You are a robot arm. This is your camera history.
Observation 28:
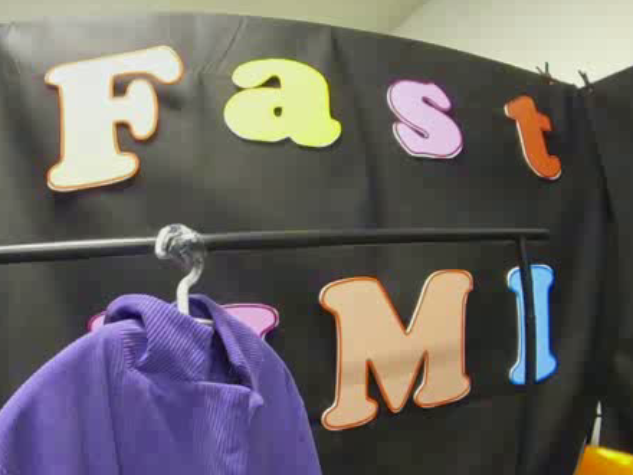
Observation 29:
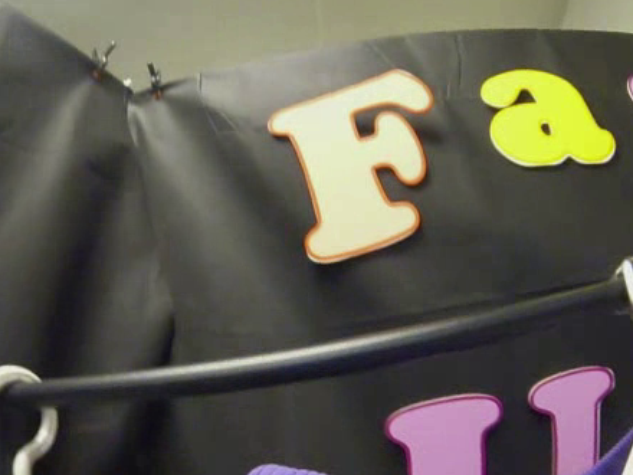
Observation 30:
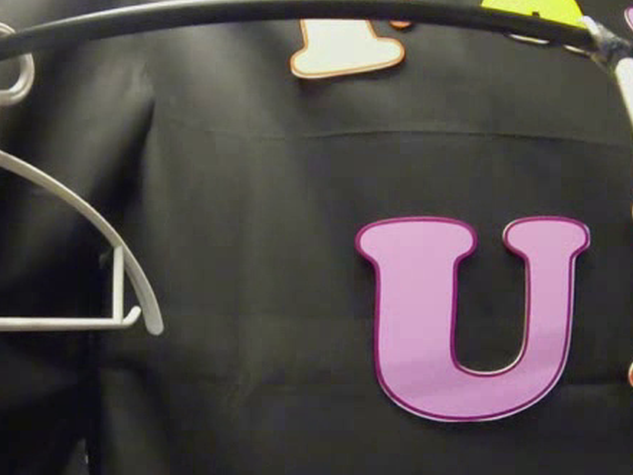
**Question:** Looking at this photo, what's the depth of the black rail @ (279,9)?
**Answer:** The black rail @ (279,9) appears at a camera distance of 203 millimeters.

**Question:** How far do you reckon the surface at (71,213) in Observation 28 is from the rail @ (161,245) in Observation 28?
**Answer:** The Euclidean distance from the surface at (71,213) in Observation 28 to the rail @ (161,245) in Observation 28 measures 451 millimeters.

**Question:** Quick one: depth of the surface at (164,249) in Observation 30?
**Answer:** The surface at (164,249) in Observation 30 appears at a camera distance of 558 millimeters.

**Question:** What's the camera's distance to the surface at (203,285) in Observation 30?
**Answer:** Seen from the camera, the surface at (203,285) in Observation 30 lies at a depth of 559 millimeters.

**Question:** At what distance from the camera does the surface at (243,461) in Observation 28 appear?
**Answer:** From the lens, the surface at (243,461) in Observation 28 is about 286 millimeters away.

